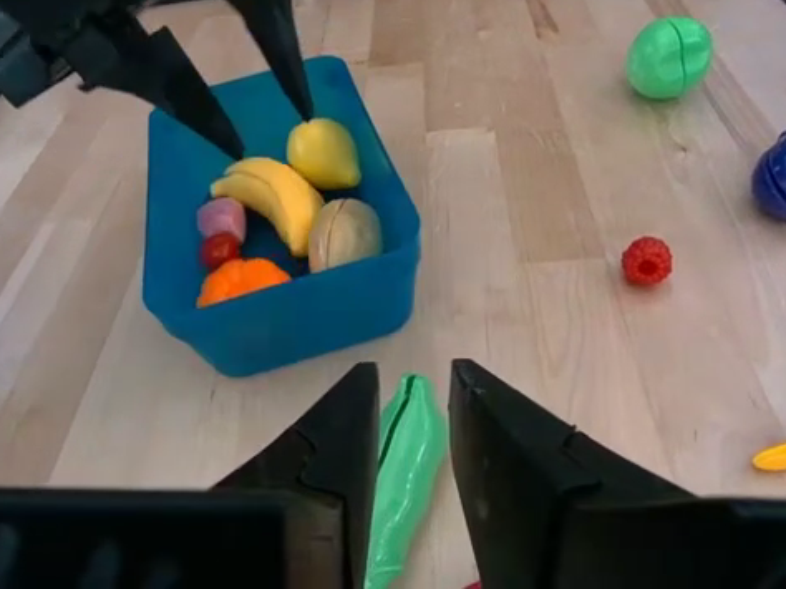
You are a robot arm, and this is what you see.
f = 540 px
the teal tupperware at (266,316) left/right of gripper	left
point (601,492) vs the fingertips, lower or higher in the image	lower
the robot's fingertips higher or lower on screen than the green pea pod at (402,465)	higher
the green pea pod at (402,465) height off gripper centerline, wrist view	down 8 cm
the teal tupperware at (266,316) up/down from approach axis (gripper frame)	down 3 cm
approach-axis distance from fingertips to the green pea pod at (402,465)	7 cm
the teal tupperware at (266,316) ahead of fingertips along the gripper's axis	12 cm
